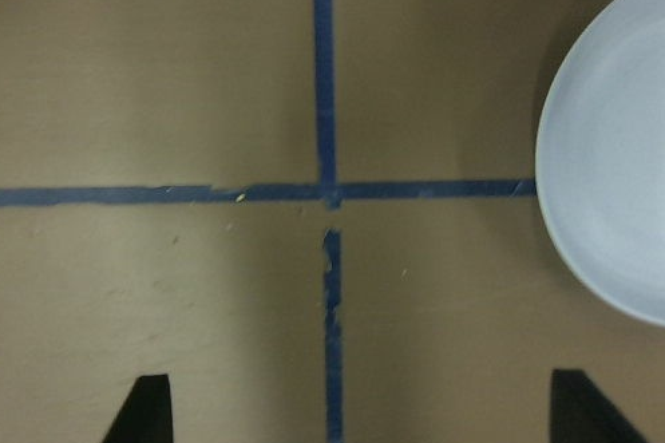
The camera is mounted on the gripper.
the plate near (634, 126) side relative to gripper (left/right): right
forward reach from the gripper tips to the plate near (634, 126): 7.4 in
